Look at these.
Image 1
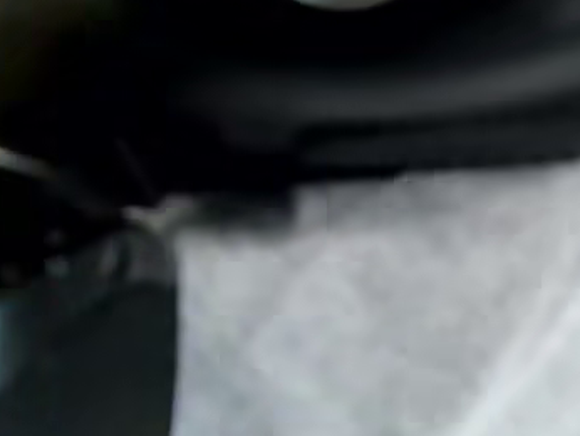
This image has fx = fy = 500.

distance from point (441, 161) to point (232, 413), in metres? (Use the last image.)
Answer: 0.043 meters
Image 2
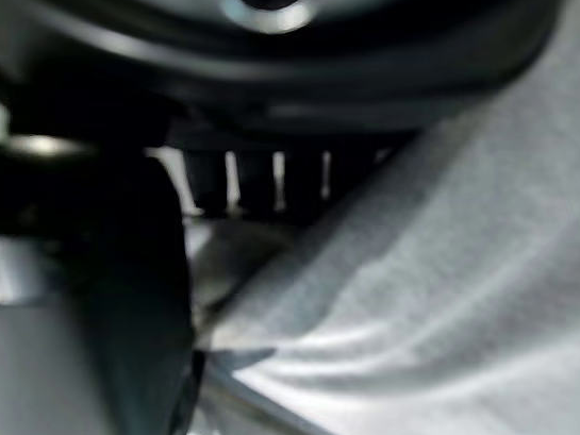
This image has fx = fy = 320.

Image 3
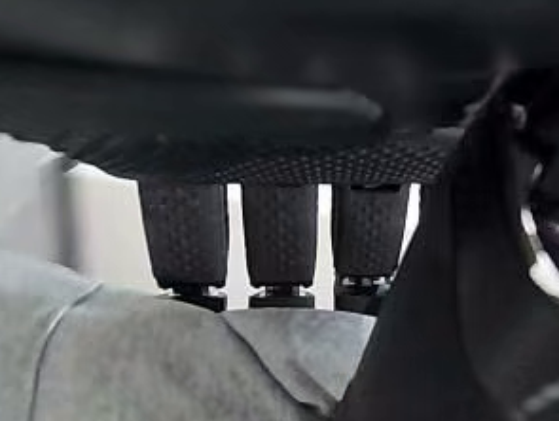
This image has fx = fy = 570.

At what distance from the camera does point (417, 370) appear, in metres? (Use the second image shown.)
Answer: 0.106 meters
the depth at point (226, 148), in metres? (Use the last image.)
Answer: 0.083 meters
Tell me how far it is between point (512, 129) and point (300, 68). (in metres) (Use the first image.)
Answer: 0.027 meters
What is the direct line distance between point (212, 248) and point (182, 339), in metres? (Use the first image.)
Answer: 0.012 meters
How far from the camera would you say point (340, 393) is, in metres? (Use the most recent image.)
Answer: 0.099 meters
